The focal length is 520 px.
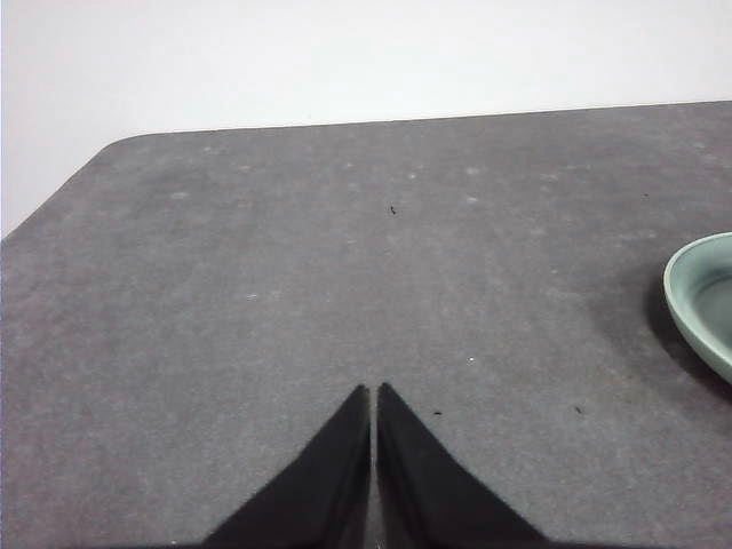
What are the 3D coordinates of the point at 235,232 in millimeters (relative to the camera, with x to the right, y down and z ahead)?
(-120, -36, 447)

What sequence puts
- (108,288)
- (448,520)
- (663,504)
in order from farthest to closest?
(108,288)
(663,504)
(448,520)

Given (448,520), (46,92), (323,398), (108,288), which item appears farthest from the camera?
(46,92)

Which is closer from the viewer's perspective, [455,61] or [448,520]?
[448,520]

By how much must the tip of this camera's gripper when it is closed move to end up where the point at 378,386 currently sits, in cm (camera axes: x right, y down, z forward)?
(0.1, 3.2, 16.7)

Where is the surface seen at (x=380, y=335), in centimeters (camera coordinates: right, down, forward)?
(0.4, 3.8, 32.6)

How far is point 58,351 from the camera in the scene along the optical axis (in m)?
0.324

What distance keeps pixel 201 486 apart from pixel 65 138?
0.614m

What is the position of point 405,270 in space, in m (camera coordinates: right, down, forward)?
(0.023, -0.003, 0.388)

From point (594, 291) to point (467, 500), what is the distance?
0.316 meters

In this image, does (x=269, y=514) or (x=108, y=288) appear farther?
(x=108, y=288)

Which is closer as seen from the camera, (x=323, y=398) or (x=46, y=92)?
(x=323, y=398)

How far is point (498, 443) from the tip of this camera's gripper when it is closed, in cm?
15.4

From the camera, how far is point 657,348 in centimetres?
30.8

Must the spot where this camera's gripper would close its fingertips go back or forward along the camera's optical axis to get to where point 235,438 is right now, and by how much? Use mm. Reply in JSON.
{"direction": "forward", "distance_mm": 140}

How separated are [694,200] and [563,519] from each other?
0.363 m

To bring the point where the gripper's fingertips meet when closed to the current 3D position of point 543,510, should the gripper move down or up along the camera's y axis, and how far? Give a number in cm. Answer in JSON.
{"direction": "down", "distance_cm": 7.2}

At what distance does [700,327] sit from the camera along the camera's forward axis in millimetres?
303

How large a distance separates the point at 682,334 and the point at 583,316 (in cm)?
5.6

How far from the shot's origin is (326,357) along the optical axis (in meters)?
0.310

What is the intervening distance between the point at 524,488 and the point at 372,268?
0.201 m

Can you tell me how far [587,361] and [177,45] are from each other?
59.0cm

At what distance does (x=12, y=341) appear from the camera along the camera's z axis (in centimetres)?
33.4

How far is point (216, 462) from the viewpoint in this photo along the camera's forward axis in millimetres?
252

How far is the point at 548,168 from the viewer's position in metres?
0.540

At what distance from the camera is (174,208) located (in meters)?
0.491

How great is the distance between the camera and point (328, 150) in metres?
0.613
